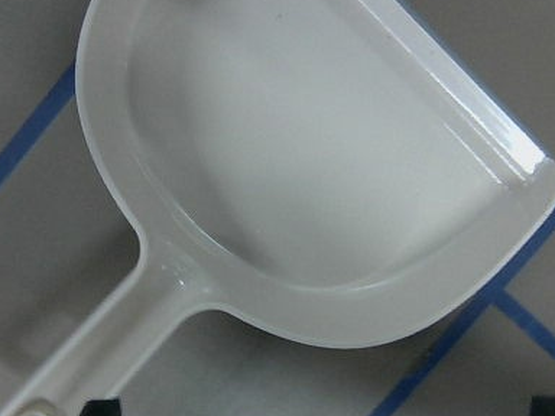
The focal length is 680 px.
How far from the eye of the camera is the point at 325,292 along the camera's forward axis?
0.352 metres

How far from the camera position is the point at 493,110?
35.0 centimetres

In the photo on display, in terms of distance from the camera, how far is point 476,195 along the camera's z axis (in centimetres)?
35.5

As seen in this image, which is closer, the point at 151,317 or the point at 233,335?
the point at 151,317

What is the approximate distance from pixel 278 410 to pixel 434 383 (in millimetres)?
87

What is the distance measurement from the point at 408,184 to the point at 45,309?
0.643 ft

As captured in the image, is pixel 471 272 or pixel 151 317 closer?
pixel 151 317

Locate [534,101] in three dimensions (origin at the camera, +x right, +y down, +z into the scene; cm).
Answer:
(13.4, -5.5, 35.6)

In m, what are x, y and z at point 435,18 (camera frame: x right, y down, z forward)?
(0.080, -0.095, 0.345)

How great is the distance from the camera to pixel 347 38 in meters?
0.339

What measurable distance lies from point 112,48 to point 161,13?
0.094ft

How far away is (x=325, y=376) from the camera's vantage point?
36.1 cm

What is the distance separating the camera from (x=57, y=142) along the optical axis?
1.091 feet

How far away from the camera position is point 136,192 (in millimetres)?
325

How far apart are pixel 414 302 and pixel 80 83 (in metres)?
0.196

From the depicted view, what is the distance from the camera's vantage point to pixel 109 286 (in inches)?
13.49

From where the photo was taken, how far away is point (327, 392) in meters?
0.362

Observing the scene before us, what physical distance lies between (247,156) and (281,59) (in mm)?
50

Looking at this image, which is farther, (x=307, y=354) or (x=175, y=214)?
(x=307, y=354)

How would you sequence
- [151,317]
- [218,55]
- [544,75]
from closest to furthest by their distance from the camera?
[151,317]
[218,55]
[544,75]

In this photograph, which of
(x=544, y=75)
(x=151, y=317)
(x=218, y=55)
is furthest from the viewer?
(x=544, y=75)

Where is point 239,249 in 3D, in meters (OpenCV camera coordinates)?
(-0.020, 0.021, 0.345)

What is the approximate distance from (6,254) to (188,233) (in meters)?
0.092
